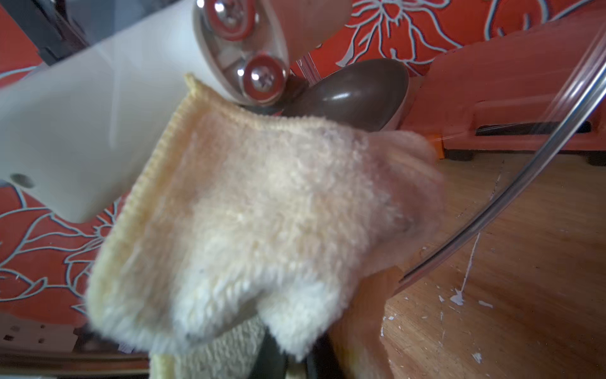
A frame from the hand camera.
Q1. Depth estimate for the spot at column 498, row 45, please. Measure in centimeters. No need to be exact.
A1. roughly 31 centimeters

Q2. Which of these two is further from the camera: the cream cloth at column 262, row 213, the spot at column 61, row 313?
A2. the spot at column 61, row 313

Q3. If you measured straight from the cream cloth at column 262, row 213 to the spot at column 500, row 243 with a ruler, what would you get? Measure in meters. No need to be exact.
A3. roughly 0.28 meters

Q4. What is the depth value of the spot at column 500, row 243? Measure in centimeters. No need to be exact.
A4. roughly 22 centimeters

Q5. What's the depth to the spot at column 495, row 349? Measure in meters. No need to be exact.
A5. roughly 0.18 meters

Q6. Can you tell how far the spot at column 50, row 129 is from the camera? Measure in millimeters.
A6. roughly 74 millimeters

